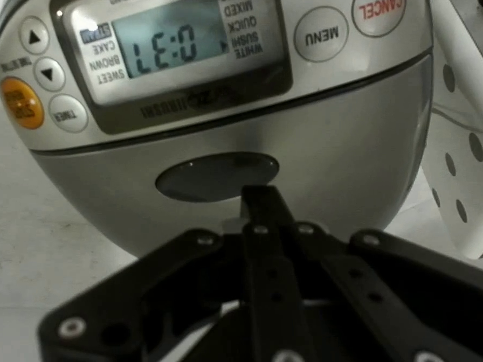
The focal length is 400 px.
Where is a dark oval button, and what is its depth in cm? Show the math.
Position in the image: (217, 176)
Endpoints: (156, 187), (279, 167)
Span in the image = sqrt((279 - 156)^2 + (187 - 167)^2) = 125 px
Real span: about 6.0 cm
Depth = focal length * real span / span in the image = 400 * 6.0 / 125 = 19.2 cm
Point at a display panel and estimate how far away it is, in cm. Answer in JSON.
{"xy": [173, 36], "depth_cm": 15.6}
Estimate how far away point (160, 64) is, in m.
0.16
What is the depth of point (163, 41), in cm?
15.7
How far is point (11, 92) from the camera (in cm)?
18.1
